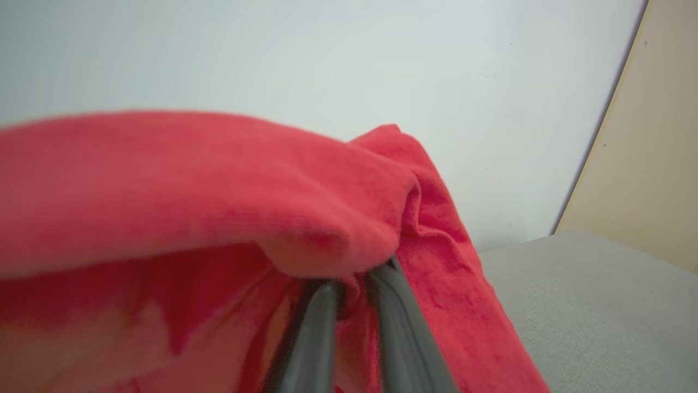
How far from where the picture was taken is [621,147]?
116.8cm

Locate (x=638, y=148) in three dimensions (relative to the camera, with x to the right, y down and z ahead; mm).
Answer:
(1287, -266, 1120)

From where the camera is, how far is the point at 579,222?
4.321ft

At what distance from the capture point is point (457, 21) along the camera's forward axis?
2.245 ft

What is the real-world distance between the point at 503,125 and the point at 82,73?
109.5 cm

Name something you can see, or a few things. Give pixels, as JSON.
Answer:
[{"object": "red fabric", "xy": [218, 186]}]

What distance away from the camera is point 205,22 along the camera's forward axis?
0.439m

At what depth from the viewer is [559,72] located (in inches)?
37.57

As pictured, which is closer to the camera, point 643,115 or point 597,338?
point 597,338

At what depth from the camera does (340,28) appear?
0.552 meters

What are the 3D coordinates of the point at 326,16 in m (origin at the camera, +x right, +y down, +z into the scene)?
(-0.047, -0.390, 0.530)

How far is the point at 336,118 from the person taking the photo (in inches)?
24.57

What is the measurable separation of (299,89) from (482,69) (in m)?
0.575

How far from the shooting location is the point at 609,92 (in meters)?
1.158

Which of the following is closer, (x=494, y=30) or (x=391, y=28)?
(x=391, y=28)

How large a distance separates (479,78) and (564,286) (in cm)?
62.1

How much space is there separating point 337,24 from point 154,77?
1.195 ft
